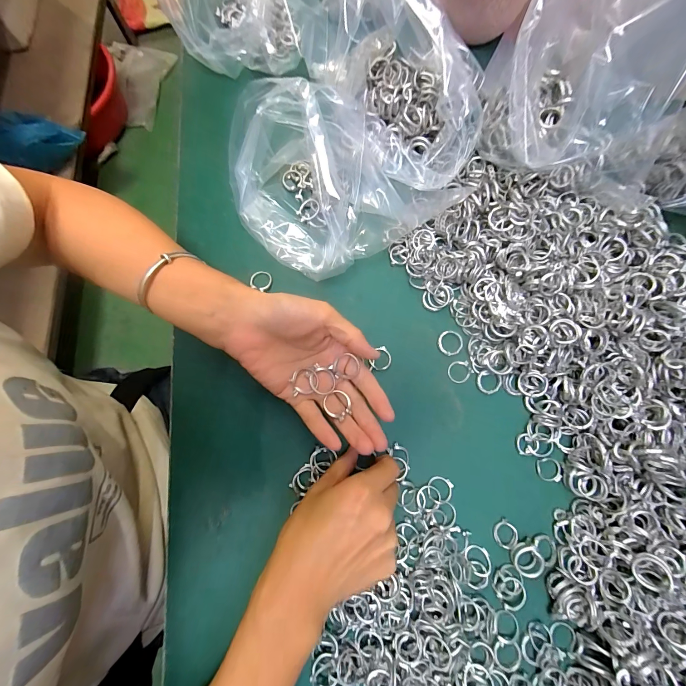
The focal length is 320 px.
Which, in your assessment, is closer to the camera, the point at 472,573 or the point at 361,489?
the point at 361,489

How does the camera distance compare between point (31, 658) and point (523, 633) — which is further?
point (523, 633)

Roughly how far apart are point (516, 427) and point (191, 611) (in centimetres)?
31.4

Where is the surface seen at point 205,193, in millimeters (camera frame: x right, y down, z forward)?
(-147, -159, 346)

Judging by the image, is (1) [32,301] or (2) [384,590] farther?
(1) [32,301]

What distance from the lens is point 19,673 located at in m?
0.154

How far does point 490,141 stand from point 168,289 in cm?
34.5

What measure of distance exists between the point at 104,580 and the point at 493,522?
31.3cm

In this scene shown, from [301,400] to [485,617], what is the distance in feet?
0.744

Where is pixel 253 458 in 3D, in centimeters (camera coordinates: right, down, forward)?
(-7.9, 10.2, 28.6)

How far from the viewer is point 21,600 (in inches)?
6.30

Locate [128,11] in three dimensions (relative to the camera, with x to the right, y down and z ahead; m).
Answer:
(-0.901, -1.391, 1.359)

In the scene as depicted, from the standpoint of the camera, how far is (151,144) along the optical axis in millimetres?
1213

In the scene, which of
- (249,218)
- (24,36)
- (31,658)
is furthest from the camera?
(24,36)

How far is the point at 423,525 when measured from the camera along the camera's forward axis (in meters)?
0.275

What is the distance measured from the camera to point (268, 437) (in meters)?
0.289

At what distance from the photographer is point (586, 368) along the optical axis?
28.1 cm

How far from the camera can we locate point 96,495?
0.720 feet

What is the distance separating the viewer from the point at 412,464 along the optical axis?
28.8 cm

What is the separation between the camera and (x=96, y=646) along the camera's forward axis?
0.272 m

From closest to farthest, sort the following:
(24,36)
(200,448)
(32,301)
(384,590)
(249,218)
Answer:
1. (384,590)
2. (200,448)
3. (249,218)
4. (32,301)
5. (24,36)

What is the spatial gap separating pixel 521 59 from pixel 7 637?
473 millimetres

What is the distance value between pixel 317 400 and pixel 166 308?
13.6 cm
